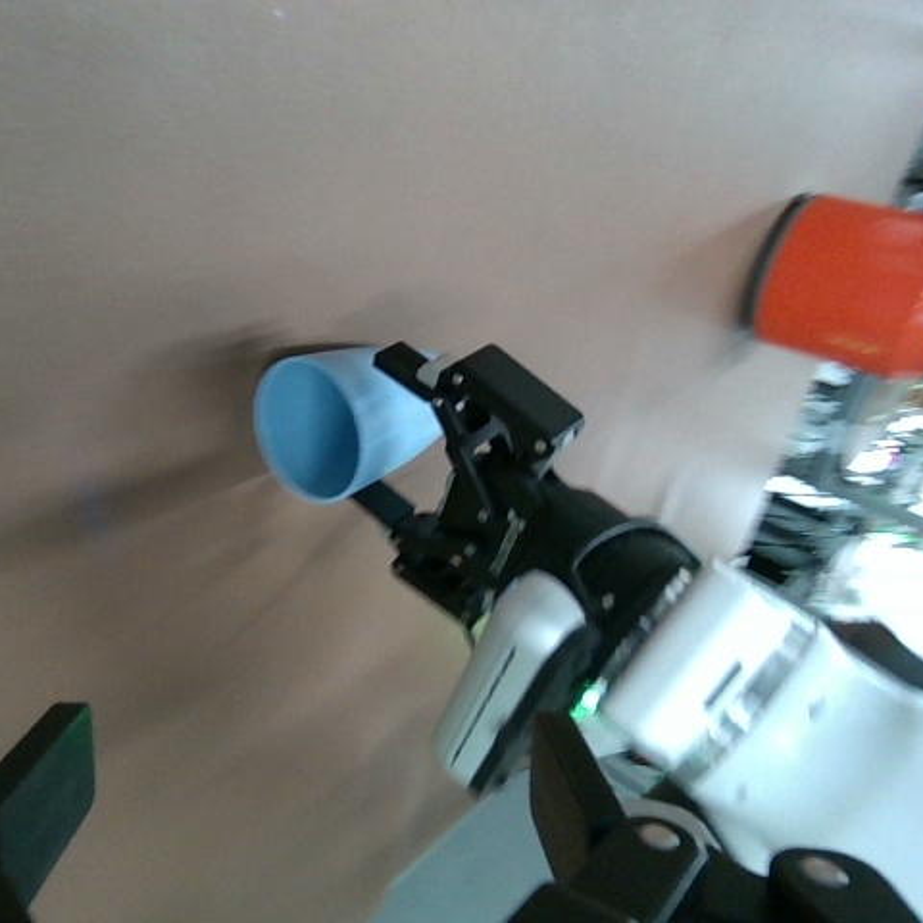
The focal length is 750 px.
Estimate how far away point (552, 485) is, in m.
0.344
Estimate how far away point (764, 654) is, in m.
0.275
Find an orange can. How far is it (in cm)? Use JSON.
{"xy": [860, 283], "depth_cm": 79.9}
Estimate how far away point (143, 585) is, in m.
0.404
